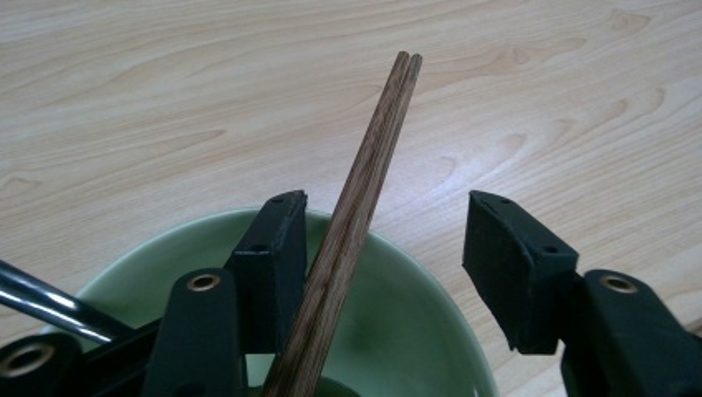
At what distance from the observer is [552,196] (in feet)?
0.655

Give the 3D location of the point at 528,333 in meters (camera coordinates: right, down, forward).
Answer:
(0.036, 0.028, 0.073)

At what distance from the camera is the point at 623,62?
252mm

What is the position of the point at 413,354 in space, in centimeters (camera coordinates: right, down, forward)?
(2.1, 5.2, 11.9)

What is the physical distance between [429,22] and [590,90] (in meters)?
0.118

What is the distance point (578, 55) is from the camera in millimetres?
252

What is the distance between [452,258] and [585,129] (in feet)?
0.419

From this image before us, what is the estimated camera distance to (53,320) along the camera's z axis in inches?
3.41

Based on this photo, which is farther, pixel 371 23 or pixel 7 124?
pixel 371 23

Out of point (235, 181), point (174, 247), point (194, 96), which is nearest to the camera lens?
point (174, 247)

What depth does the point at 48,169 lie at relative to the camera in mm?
181

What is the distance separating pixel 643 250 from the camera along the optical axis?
0.189 meters

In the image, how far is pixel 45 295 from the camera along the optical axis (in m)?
0.085

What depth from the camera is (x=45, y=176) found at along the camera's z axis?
7.08 inches

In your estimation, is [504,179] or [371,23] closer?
[504,179]

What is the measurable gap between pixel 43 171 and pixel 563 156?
0.933ft

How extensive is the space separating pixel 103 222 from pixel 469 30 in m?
0.255

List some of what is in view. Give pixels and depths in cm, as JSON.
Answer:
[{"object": "table", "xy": [168, 100], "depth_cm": 20.6}, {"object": "pale green bowl", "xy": [414, 331], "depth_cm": 11.5}]
